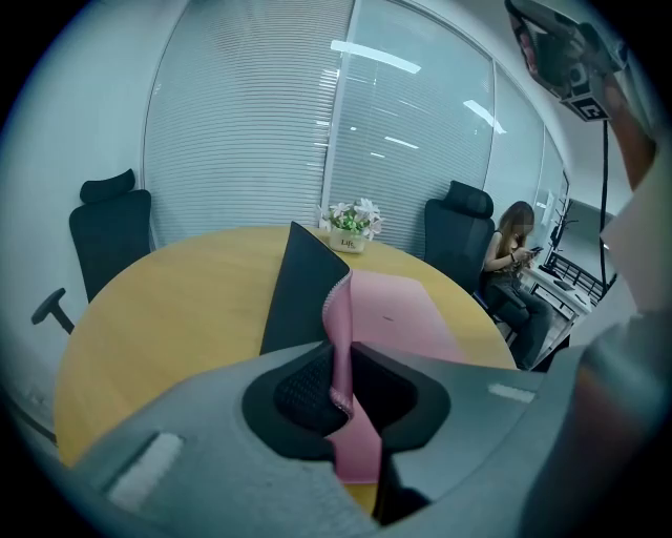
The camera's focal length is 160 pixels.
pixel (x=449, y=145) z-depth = 70 centimeters
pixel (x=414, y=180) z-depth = 79 centimeters
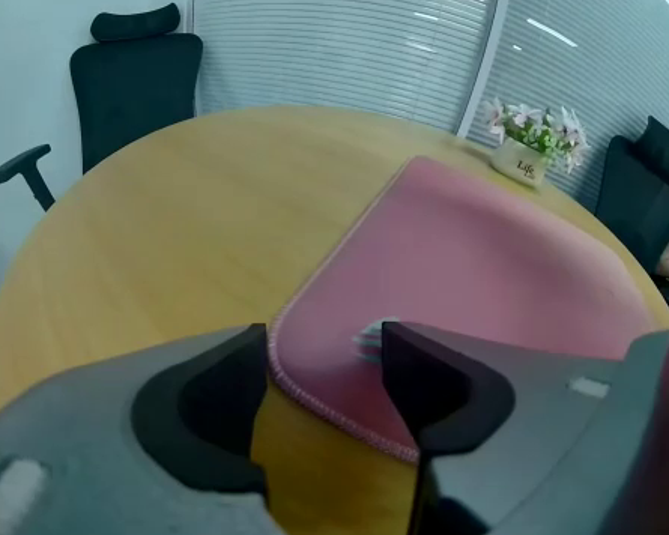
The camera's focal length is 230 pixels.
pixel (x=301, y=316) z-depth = 13 centimeters
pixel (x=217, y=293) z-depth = 13 centimeters
